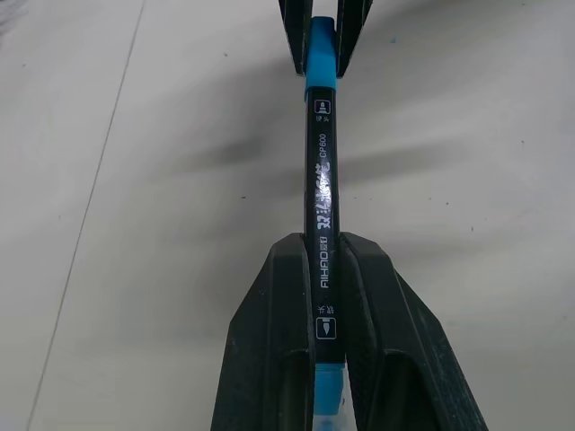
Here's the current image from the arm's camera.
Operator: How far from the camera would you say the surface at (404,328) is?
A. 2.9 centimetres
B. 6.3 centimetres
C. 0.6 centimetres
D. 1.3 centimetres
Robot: B
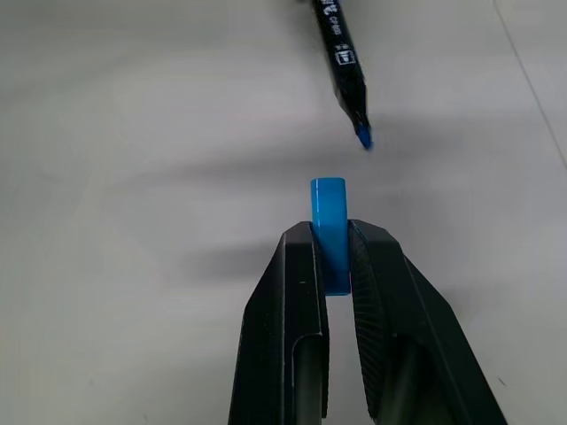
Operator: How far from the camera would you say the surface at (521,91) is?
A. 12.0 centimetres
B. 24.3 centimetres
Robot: B
